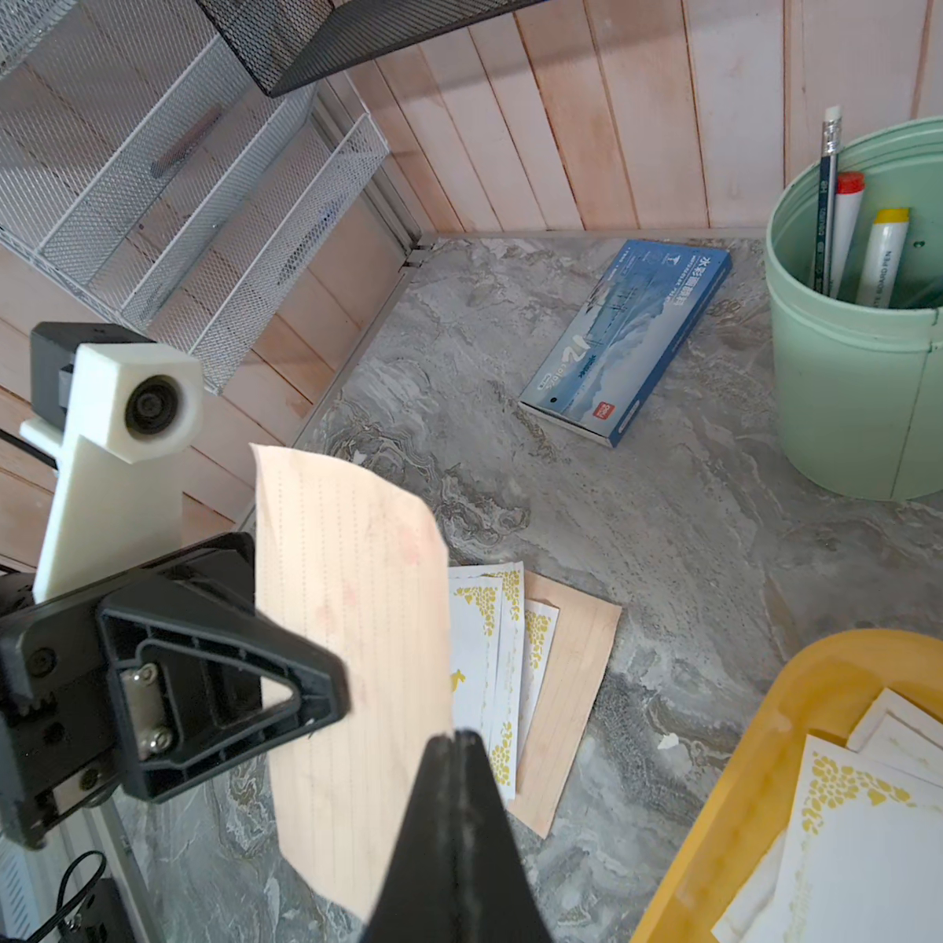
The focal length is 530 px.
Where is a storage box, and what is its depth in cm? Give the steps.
Location: (594, 381)
Edges: (564, 426), (682, 245)
Apparent size = sqrt((682 - 564)^2 + (426 - 245)^2) = 216 px
Real size ≈ 19.1 cm
Depth = focal length * real size / apparent size = 530 * 19.1 / 216 = 46.9 cm
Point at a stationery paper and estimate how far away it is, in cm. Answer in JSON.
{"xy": [354, 561], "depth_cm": 14.1}
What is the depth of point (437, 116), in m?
0.583
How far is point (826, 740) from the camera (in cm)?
26.8
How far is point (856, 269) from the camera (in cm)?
29.0
